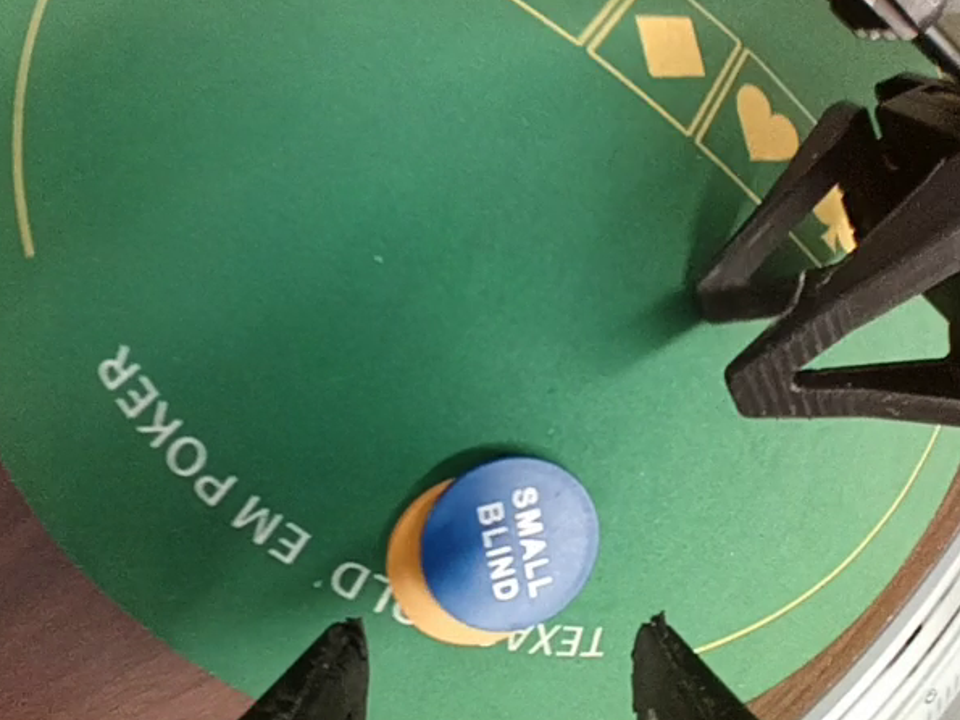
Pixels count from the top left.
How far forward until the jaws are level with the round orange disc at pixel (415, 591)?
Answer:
~3.4 cm
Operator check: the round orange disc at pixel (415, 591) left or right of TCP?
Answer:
Left
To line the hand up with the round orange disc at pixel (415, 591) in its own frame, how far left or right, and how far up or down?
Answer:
2.2 cm to the left; 2.1 cm down
